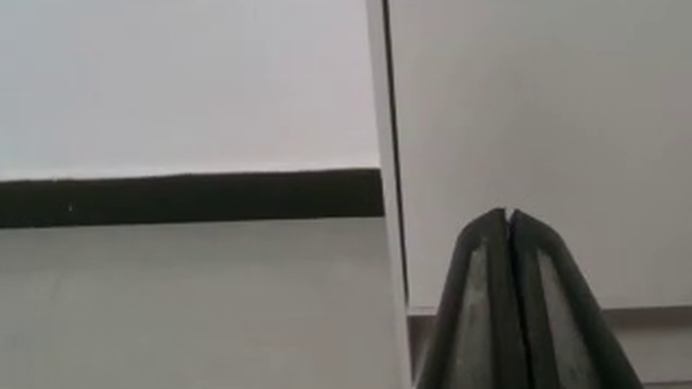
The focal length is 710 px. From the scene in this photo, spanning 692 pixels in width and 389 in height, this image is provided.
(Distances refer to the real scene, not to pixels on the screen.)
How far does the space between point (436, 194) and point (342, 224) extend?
0.275 m

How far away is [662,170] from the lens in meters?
0.389

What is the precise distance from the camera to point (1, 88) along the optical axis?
24.78 inches

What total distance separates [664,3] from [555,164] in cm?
10.4

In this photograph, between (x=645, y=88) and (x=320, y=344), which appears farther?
(x=320, y=344)

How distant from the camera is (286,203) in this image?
67.6 centimetres

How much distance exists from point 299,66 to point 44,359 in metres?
0.325

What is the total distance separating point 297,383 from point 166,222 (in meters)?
0.213

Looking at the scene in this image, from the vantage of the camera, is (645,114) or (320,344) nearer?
(645,114)

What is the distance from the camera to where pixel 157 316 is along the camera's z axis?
25.03 inches

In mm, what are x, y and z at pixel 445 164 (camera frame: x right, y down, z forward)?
(55, -17, 397)

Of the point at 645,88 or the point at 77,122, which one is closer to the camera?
the point at 645,88

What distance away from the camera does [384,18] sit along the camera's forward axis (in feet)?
1.119

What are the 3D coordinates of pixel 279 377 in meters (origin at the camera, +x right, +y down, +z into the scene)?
(-0.054, 0.150, 0.583)

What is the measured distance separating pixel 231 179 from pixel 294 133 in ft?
0.248

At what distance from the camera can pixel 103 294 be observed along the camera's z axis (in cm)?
65.8

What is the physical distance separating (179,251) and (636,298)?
414 mm

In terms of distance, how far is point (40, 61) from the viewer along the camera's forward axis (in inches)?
24.10

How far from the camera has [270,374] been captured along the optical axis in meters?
0.586

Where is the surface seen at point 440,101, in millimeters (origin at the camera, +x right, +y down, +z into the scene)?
(49, -48, 368)

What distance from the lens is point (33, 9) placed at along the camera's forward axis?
586 mm
